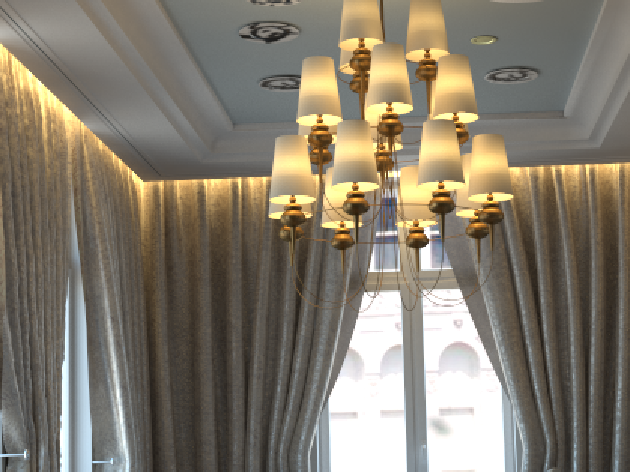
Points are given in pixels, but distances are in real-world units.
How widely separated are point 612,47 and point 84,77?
3783 mm

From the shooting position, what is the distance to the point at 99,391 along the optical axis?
11.3m

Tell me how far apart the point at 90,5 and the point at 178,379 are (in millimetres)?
5315

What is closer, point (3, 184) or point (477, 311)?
point (3, 184)

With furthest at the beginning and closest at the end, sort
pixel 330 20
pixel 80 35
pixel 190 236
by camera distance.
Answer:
pixel 190 236 → pixel 330 20 → pixel 80 35

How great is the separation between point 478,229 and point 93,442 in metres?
4.80

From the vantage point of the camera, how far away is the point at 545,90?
36.0ft

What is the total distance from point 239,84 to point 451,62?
3434 mm

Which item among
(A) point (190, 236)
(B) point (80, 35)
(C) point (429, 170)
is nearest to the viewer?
(C) point (429, 170)

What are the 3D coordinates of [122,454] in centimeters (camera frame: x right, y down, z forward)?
(-164, 187, 1141)

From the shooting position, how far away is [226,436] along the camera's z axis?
12.6m

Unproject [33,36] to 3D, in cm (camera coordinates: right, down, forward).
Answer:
(-178, -126, 862)

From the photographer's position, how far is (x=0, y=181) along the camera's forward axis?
8921mm

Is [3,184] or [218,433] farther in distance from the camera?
[218,433]

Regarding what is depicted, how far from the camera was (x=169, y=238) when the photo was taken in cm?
1295

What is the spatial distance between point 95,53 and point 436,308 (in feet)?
36.3

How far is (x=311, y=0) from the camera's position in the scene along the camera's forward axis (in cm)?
880

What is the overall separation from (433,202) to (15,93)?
3.58 metres

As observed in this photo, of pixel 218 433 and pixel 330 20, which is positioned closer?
pixel 330 20

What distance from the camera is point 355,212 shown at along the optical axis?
708 centimetres

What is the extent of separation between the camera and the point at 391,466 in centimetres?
1899

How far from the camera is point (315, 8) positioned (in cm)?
894

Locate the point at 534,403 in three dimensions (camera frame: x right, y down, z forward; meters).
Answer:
(2.03, 1.55, 12.17)
